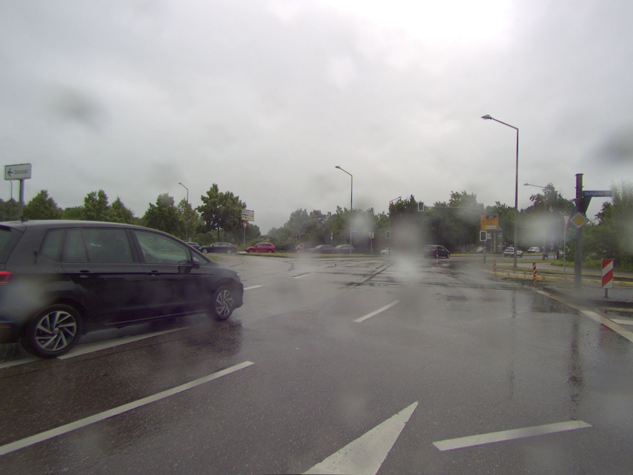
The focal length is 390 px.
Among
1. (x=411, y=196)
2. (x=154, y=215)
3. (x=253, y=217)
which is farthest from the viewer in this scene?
(x=411, y=196)

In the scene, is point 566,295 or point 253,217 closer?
point 566,295

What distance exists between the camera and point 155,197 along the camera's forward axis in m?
62.0

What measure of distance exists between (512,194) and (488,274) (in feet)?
57.5

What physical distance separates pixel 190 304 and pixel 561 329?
1023 centimetres

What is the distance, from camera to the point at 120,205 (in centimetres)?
7095

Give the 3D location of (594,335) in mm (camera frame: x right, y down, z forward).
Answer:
(7536, 2553, 10728)

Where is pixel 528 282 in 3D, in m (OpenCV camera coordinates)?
(10.85, 2.21, 20.22)

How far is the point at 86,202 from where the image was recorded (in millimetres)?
59620

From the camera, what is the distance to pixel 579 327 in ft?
35.5

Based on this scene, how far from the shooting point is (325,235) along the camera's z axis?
236 ft

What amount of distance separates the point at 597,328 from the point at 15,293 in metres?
12.5

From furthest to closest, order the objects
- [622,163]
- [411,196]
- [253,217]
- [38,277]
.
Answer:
[411,196]
[253,217]
[622,163]
[38,277]

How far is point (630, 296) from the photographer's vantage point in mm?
10457

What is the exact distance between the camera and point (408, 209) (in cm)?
7375

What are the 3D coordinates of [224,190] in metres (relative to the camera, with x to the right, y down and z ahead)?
(-14.65, -7.10, 61.21)

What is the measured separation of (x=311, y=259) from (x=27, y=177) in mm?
25850

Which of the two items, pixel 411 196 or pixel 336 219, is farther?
pixel 411 196

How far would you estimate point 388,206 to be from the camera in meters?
77.4

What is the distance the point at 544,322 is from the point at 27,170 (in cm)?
1612

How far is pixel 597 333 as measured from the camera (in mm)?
10374

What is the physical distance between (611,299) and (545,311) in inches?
61.5

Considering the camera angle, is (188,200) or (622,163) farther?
(188,200)
